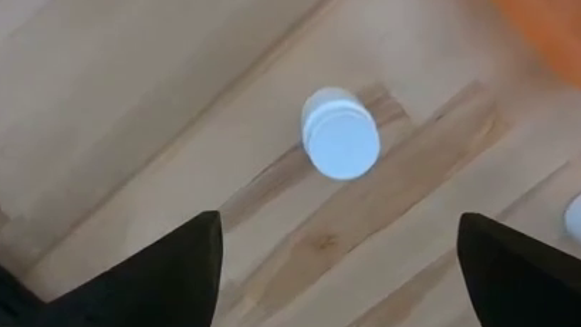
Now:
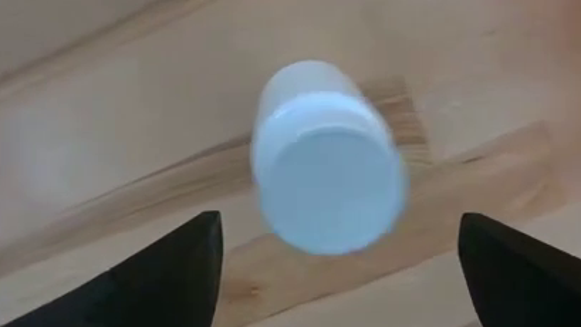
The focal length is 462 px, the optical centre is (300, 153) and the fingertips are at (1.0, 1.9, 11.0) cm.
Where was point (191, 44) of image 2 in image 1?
[257, 100]
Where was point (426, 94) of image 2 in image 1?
[396, 86]
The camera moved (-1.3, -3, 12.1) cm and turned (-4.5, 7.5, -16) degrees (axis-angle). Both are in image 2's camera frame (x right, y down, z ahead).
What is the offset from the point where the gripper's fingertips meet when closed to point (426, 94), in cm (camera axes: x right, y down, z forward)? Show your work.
Match in image 1: (396, 86)
Lens distortion: small
With the camera's turn undone = (396, 86) rotated by (4.5, -7.5, 16) degrees = (355, 71)
Parallax in x = 355 - 426 = -71 px
Pixels from centre = 355 - 300 = 55 px
Depth = (focal length × move right - pixels from centre × move ahead) / parallax = (462 × (-1.3) - 55 × 12.1) / (-71) = (-600.6 - 665.5) / (-71) = -1266.1 / (-71) = 17.8 cm
Right of the camera = (x - centre x) × depth / focal length = (426 - 300) × 17.8 / 462 = 4.9 cm
Down from the camera = (y - centre y) × depth / focal length = (94 - 153) × 17.8 / 462 = -2.3 cm
From the fingertips = (right, down, depth) - fingertips = (4.9, -2.3, 17.8) - (1.0, 1.9, 11.0) = (3.9, -4.2, 6.8) cm
If I closed now, would that point be between the fingertips? no
